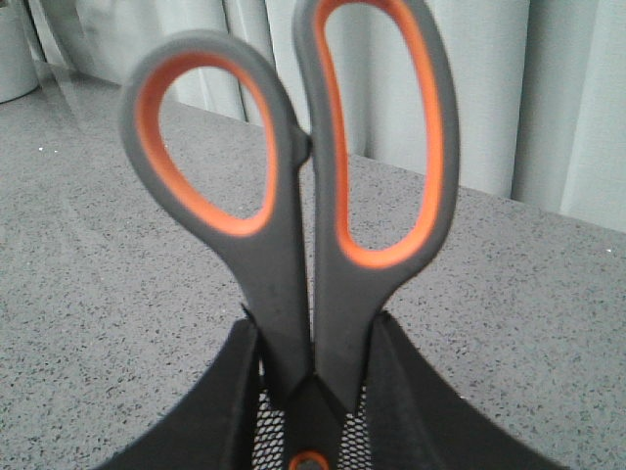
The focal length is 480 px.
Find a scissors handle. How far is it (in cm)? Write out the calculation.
Pixel: (357, 278)
Endpoints: (315, 206), (455, 197)
Size in pixels = sqrt((455 - 315)^2 + (206 - 197)^2) = 140 px
True size: about 3.4 cm
Distance = focal length * true size / size in pixels = 480 * 3.4 / 140 = 11.7 cm
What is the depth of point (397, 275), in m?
0.105
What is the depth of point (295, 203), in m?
0.116
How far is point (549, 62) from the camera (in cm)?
37.5
